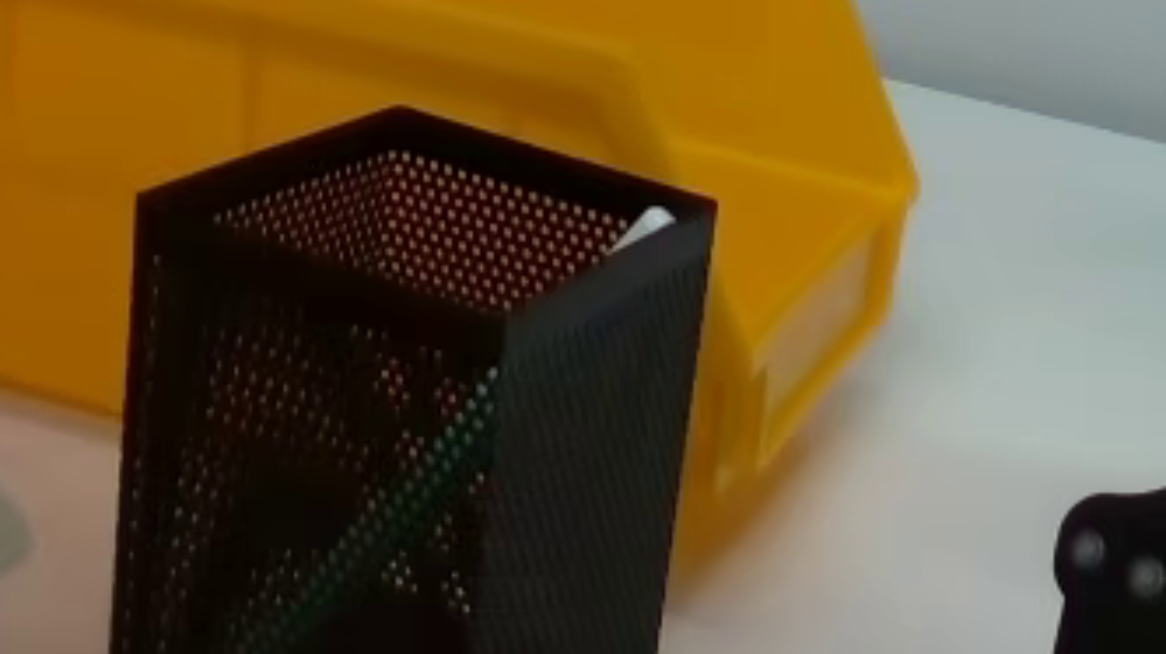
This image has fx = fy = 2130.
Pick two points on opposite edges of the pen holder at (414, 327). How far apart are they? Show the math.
Actual size ≈ 9.9 cm
Edges: (123, 462), (671, 535)
Size in pixels = sqrt((671 - 123)^2 + (535 - 462)^2) = 553 px
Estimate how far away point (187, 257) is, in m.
0.34
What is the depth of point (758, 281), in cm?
55.6
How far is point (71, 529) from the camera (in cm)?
45.9
